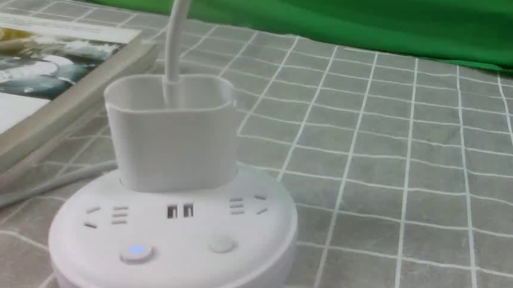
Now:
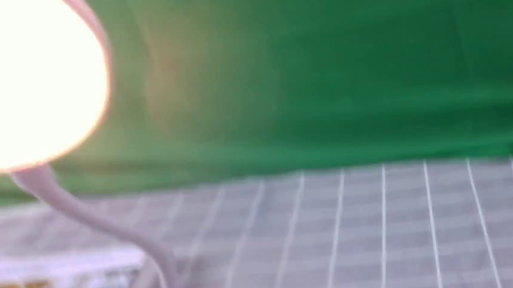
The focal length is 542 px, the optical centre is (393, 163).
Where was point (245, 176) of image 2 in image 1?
[241, 23]
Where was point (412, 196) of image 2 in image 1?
[399, 77]
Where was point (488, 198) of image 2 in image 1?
[470, 95]
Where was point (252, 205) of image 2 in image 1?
[243, 46]
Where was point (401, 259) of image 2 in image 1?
[378, 115]
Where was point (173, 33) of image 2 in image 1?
out of view
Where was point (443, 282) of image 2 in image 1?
[413, 140]
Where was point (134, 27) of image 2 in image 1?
out of view
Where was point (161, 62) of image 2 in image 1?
out of view
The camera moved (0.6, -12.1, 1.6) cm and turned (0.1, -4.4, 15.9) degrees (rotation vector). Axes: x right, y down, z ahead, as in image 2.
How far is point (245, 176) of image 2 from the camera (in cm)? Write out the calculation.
Match in image 1: (241, 23)
Lens distortion: small
With the camera's turn undone = (241, 23) rotated by (-0.1, 4.4, -15.9) degrees = (253, 67)
Shift in y = 67 - 176 = -109 px
Pixels from centre = 67 - 163 = -96 px
Depth = (focal length * move down - pixels from centre * move ahead) / shift = (542 * (-12.1) - (-96) * 1.6) / (-109) = (-6558.2 - (-153.6)) / (-109) = -6404.6 / (-109) = 58.8 cm
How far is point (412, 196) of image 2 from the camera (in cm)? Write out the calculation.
Match in image 1: (399, 77)
Lens distortion: small
With the camera's turn undone = (399, 77) rotated by (-0.1, 4.4, -15.9) degrees = (416, 74)
Shift in y = 74 - 196 = -122 px
Pixels from centre = 74 - 163 = -89 px
Depth = (focal length * move down - pixels from centre * move ahead) / shift = (542 * (-12.1) - (-89) * 1.6) / (-122) = (-6558.2 - (-142.4)) / (-122) = -6415.8 / (-122) = 52.6 cm
